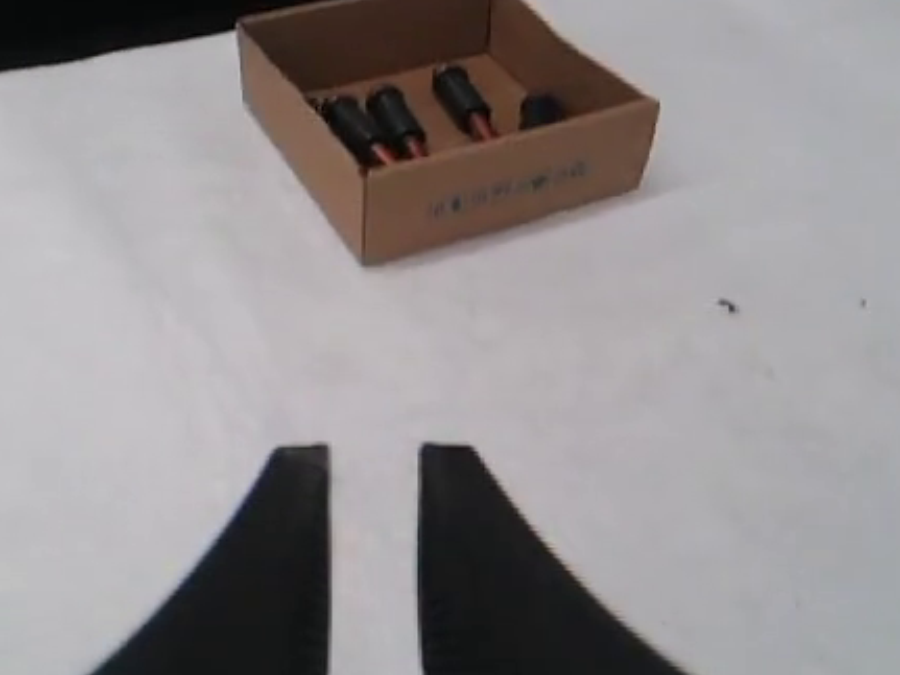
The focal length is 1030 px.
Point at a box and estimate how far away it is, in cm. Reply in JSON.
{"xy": [498, 193], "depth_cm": 44.8}
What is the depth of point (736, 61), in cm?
58.9
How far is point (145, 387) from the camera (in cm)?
39.0
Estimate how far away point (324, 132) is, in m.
0.438
